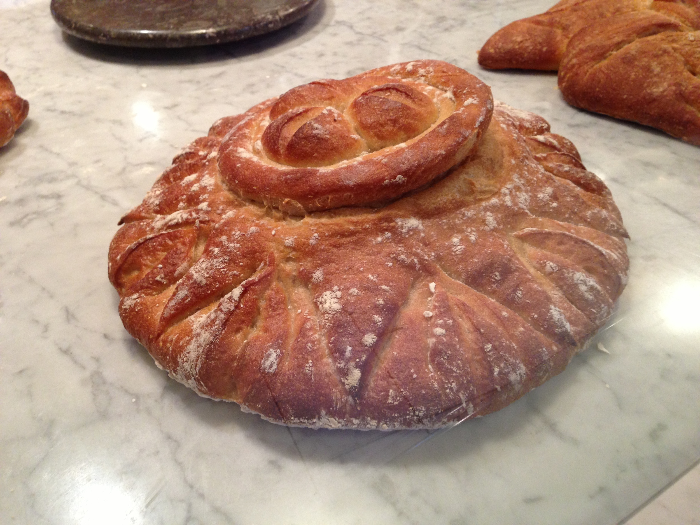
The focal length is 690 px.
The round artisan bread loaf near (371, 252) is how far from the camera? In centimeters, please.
39.5 centimetres.
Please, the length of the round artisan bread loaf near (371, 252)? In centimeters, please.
30.0 centimetres.
